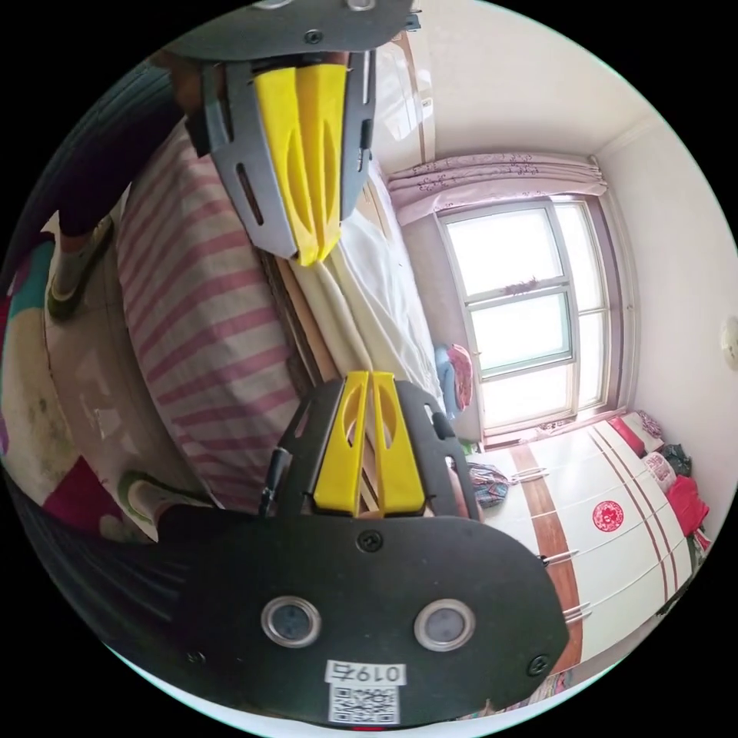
From this vantage point, how far off is the point at (471, 225) in m? Roughly is fine.
2.3 m
Quick check: how far is the point at (457, 218) from the point at (506, 315) in m? Roughly is fine.
1.5 m
The point at (437, 347) — depth in m? Roughly is fine.
2.5 m
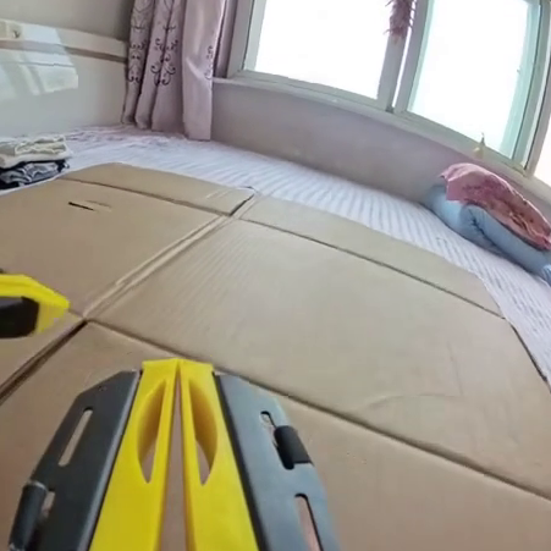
From this vantage point, how far off is the point at (97, 152) in m? Roughly is fine.
1.4 m
Quick check: how far is the point at (218, 72) from the point at (260, 108) in m? Roughly is fine.
0.5 m
The point at (218, 72) — depth in m? Roughly is fine.
2.4 m
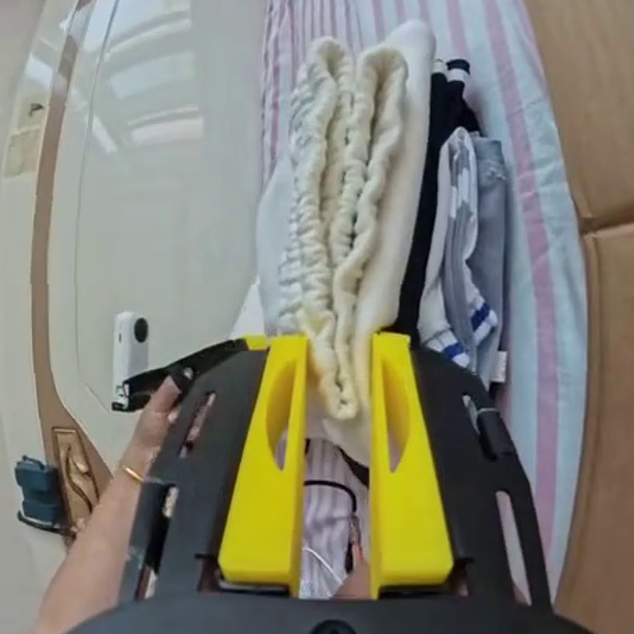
From this vantage point, how far off is the point at (28, 559) in m? Roughly is fine.
0.8 m
Quick check: how far is the point at (277, 59) from the point at (346, 29) in m? Roughly is fine.
0.3 m
The point at (57, 183) — depth in m? Roughly is fine.
0.8 m
